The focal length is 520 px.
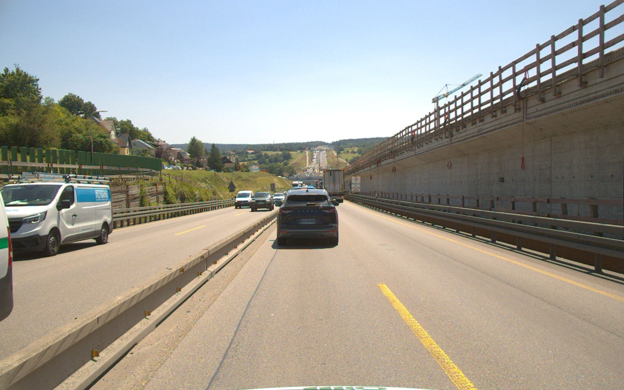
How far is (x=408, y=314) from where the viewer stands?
22.0ft

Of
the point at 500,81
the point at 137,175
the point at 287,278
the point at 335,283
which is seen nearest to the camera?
the point at 335,283

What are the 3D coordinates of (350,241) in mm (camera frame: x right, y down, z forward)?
(1025, 1480, 16298)

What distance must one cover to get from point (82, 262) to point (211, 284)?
513 cm

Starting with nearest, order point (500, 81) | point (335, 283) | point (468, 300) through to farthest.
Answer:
point (468, 300)
point (335, 283)
point (500, 81)

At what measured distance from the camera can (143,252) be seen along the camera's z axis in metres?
14.6

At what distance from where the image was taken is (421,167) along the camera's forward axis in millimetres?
42036

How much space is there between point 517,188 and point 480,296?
16.5m

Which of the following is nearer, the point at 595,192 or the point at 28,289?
the point at 28,289

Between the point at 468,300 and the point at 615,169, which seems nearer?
the point at 468,300

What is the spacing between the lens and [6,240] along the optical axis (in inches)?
197

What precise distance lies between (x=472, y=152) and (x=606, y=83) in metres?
14.3

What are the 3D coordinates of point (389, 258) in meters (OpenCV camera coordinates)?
(1.70, 1.48, 12.33)

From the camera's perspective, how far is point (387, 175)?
201 ft

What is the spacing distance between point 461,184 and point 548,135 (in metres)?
11.6

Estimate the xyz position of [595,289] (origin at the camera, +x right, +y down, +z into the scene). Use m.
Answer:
(4.41, 1.48, 8.33)

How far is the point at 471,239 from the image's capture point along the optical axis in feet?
56.5

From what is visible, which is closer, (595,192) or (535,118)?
(595,192)

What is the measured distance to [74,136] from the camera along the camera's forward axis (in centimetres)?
7425

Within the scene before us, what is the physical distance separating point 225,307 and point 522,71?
16.2 m

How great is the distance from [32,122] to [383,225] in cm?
6330

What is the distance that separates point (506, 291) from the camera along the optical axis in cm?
818

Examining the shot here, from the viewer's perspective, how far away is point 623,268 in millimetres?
11141
